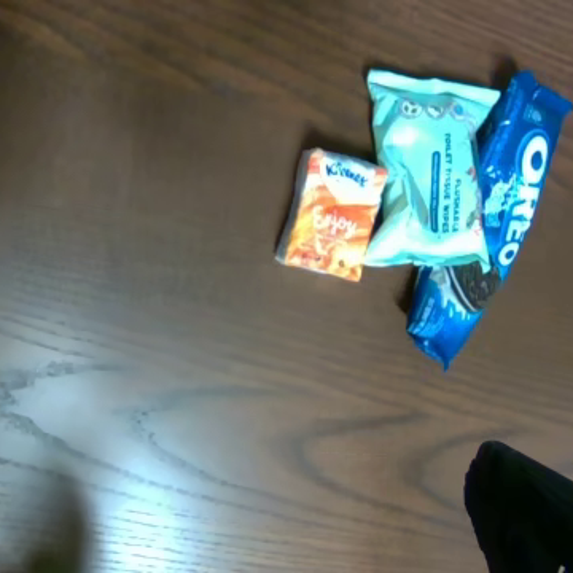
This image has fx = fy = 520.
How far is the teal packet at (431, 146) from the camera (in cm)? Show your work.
True span ~ 11.7 cm
Edge pixels: (430, 264), (433, 78)
Span in the image = sqrt((433 - 430)**2 + (264 - 78)**2) = 186 px
Distance from the camera = focal length * true span / span in the image = 520 * 11.7 / 186 = 32.7 cm
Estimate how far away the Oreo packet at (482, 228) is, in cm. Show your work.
True span ~ 18.6 cm
Edge pixels: (428, 353), (544, 88)
Span in the image = sqrt((544 - 428)**2 + (353 - 88)**2) = 289 px
Distance from the camera = focal length * true span / span in the image = 520 * 18.6 / 289 = 33.5 cm
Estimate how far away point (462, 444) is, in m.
0.384
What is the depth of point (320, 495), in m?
0.370
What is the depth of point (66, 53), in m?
0.304
